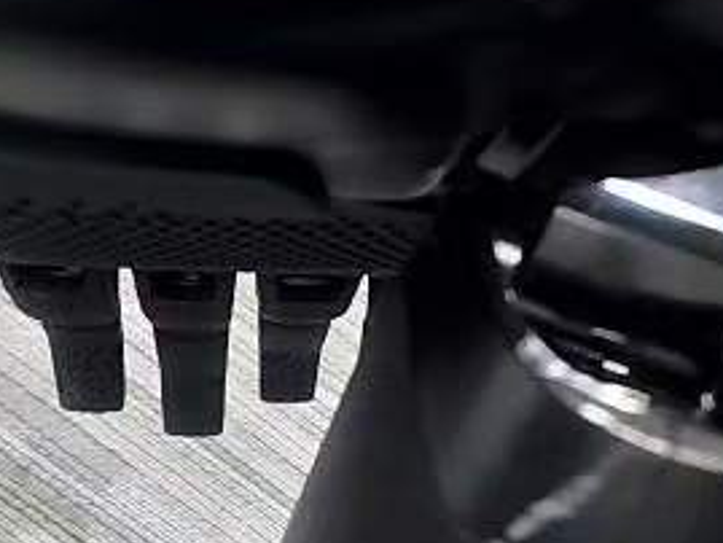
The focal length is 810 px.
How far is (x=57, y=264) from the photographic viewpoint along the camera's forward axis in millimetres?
90

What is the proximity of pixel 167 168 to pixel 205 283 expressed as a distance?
54mm

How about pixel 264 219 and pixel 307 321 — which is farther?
pixel 307 321

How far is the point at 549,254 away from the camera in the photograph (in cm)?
7.5

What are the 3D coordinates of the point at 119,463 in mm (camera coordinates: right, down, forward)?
(-174, 137, 563)

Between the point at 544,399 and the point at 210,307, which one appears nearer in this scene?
the point at 544,399

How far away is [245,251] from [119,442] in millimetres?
525

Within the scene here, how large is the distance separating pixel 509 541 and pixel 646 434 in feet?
0.05

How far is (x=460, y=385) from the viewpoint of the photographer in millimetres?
74

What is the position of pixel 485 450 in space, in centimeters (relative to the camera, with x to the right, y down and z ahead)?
(1.1, 1.6, 7.2)

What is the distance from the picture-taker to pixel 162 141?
0.06 m

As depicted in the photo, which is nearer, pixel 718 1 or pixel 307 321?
pixel 718 1

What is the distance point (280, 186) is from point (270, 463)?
1.854ft

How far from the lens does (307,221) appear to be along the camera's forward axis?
7.8cm

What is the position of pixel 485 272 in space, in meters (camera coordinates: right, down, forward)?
(0.011, 0.000, 0.076)

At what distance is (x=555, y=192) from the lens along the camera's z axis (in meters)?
0.07

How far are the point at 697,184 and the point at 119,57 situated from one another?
48 millimetres

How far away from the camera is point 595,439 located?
0.07m

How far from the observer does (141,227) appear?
0.260 ft

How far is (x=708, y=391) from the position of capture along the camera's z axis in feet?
0.26

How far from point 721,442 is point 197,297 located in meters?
0.08
